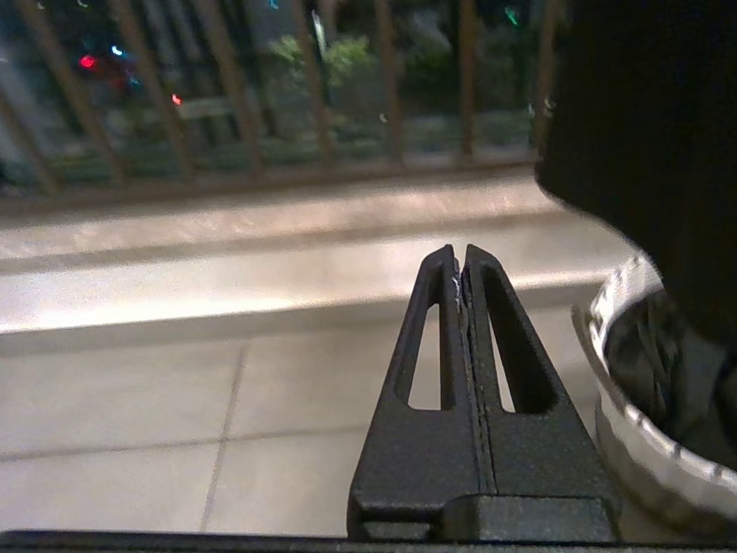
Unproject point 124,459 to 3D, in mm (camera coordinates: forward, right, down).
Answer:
(902, -415, 314)

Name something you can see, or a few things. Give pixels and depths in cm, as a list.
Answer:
- basket (652, 461): 51.3 cm

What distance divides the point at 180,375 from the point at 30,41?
601mm

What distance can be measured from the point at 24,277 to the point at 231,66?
0.559 meters

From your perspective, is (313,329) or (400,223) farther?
(313,329)

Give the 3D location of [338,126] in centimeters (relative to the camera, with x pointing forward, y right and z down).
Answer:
(88.7, -4.9, -26.2)

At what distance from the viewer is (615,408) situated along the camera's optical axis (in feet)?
1.712

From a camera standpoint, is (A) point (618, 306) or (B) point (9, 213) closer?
(A) point (618, 306)

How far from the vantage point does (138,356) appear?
1.071 meters

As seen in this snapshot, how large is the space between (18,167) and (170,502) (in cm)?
66.3

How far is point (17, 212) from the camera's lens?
0.962m

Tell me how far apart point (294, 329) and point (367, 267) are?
8.47 inches

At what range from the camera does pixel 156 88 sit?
2.734 ft

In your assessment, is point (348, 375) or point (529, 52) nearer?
point (529, 52)

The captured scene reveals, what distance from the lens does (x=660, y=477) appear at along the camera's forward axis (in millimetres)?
528

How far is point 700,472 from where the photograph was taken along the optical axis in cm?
44.8

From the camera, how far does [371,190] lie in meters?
0.922

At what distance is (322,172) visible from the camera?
91.4 cm
